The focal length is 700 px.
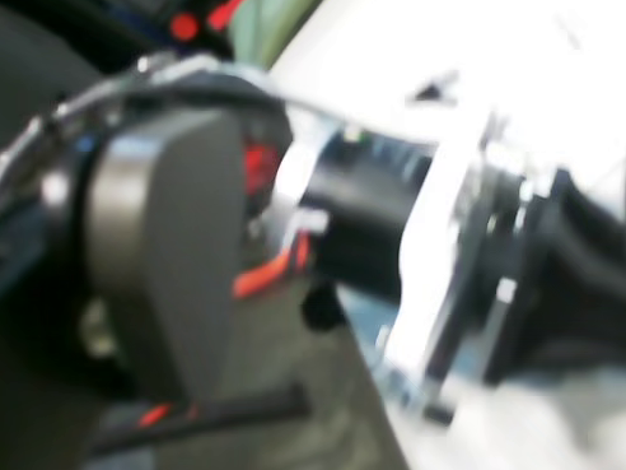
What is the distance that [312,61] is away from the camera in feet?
1.643

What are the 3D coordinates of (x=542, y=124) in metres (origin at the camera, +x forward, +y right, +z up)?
(0.333, 0.115, 0.055)

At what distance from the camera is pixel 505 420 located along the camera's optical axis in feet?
0.921

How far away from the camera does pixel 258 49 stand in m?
0.533

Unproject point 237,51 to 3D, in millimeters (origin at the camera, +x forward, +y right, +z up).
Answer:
(562, -57, 145)

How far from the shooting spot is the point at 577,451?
0.841 feet

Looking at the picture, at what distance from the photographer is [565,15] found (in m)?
0.348

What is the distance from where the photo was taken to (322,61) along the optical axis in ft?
1.616

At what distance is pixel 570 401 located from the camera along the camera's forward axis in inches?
10.42

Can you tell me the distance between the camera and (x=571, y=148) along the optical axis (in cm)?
31.5

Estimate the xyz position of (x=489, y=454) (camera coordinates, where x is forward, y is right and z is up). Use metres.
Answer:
(0.281, 0.073, -0.089)

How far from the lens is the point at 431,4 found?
16.89 inches
